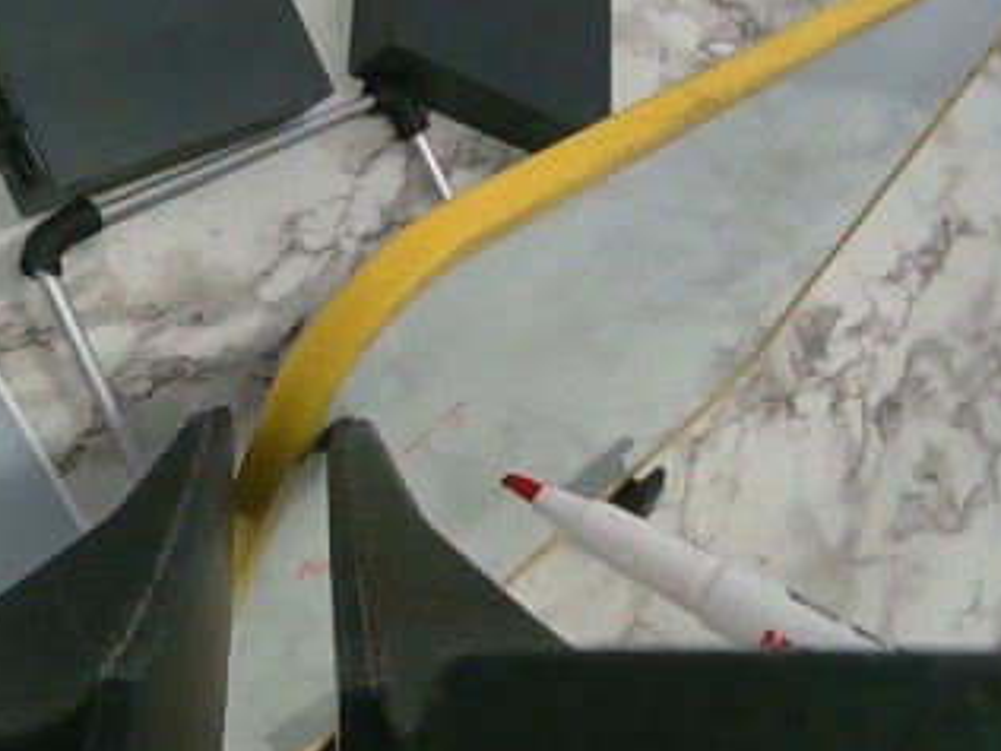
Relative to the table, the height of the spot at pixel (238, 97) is 2.2 cm.
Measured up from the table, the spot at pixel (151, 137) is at 2.2 cm.
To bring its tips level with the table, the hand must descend 17.7 cm.
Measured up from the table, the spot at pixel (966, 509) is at 0.0 cm.
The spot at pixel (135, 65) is 2.2 cm above the table.
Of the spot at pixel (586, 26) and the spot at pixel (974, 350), the spot at pixel (974, 350) is lower.
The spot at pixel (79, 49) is 2.2 cm above the table.
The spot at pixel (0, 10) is 2.2 cm above the table.
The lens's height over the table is 30.2 cm.
